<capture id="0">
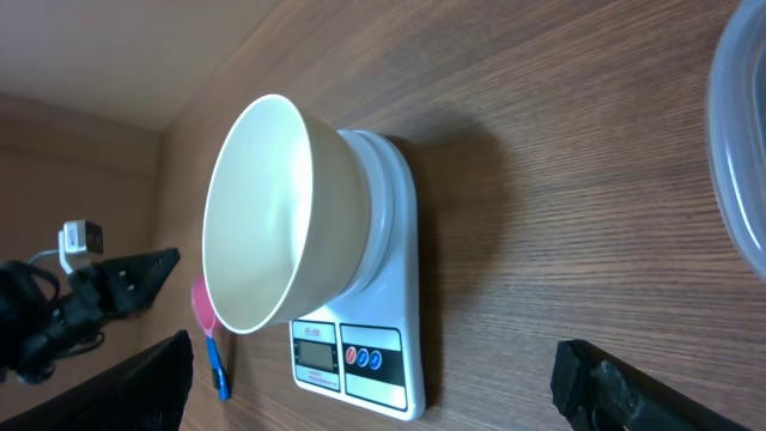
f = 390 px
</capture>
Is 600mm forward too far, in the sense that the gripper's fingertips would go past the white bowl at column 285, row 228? yes
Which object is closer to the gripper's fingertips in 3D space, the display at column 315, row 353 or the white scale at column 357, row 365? the white scale
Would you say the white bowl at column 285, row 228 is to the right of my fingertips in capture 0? no
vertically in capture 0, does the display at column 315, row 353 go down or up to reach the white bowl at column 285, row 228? up
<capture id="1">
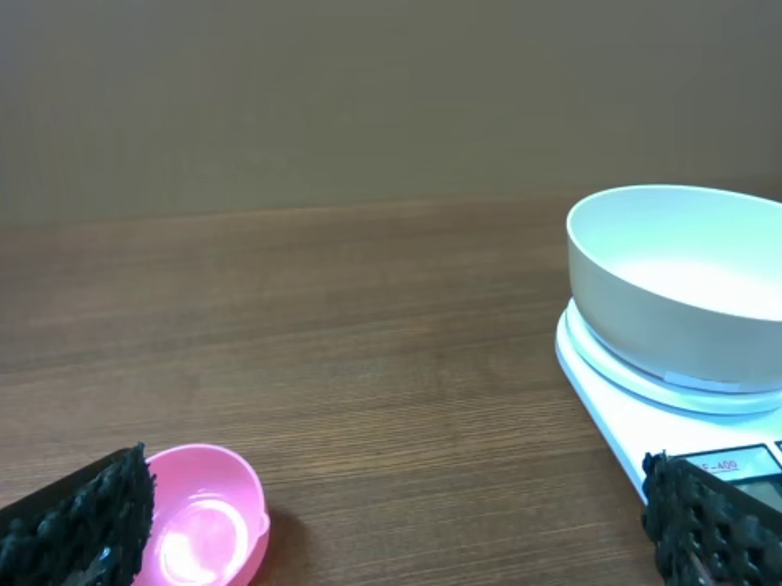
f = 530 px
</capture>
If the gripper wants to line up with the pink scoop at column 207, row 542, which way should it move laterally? left
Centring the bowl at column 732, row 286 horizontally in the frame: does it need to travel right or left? left
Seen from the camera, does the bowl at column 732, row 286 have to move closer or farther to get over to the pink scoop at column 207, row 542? closer
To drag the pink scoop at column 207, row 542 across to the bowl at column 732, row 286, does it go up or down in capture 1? up
